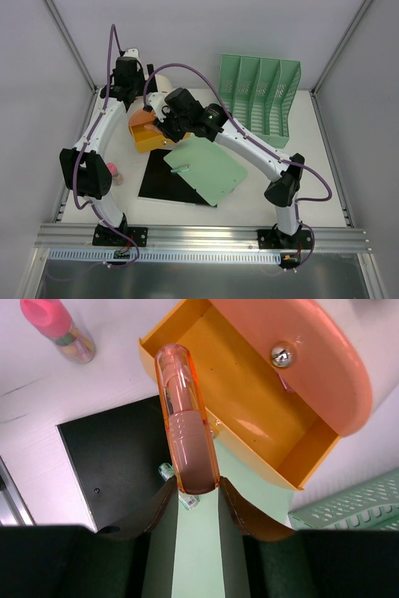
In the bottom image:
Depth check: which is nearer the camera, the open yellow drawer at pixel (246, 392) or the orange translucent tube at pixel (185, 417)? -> Going with the orange translucent tube.
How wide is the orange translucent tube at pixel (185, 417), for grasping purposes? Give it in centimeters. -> roughly 2.6 cm
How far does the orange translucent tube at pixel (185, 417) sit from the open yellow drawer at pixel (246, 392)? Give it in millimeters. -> Roughly 194 mm in a straight line.
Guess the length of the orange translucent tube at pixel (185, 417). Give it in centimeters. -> It measures roughly 9.7 cm.
